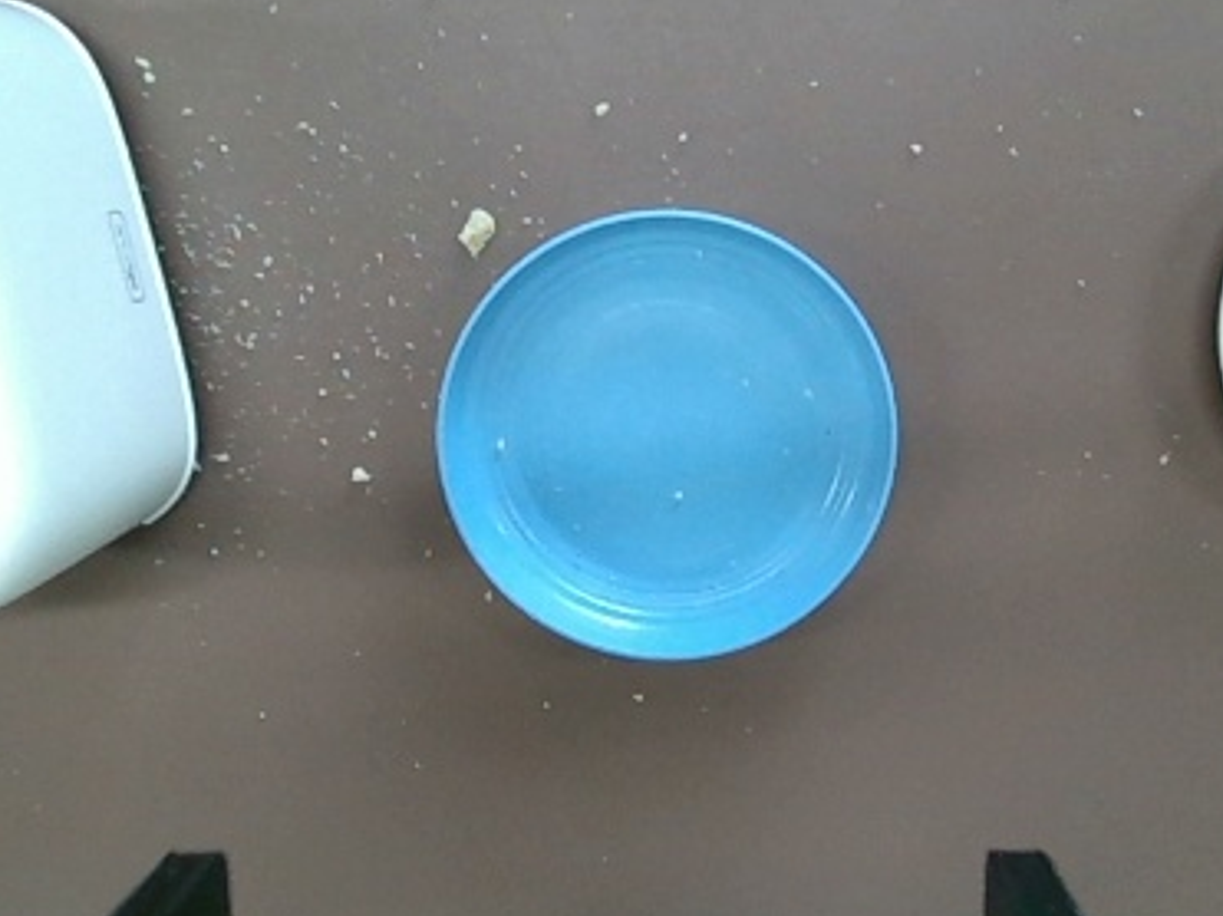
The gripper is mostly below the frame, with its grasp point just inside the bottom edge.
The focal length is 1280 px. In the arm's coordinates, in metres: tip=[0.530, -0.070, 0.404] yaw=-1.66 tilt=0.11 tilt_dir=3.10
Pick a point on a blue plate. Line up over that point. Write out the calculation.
Blue plate: at (664, 397)
Spot straight below the gripper: (664, 356)
Gap right in the picture ≈ 0.000 m
Gap up in the picture ≈ -0.018 m
Picture right, in the arm's axes = (cos(yaw), sin(yaw)) = (cos(-1.66), sin(-1.66)) = (-0.089, -0.996)
Picture up, in the arm's axes = (-sin(yaw), cos(yaw)) = (0.996, -0.089)
Move = gap right · picture right + gap up · picture up = 0.000 · (-0.089, -0.996) + (-0.018) · (0.996, -0.089) = (-0.018, 0.002) m
Goal = tip + move = (0.530, -0.070) + (-0.018, 0.002) = (0.512, -0.068) m
Length of the move = √((-0.018)² + 0.002²) = 0.018 m
Lined up before moving (within 0.02 m)? 0.018 < 0.02, so yes
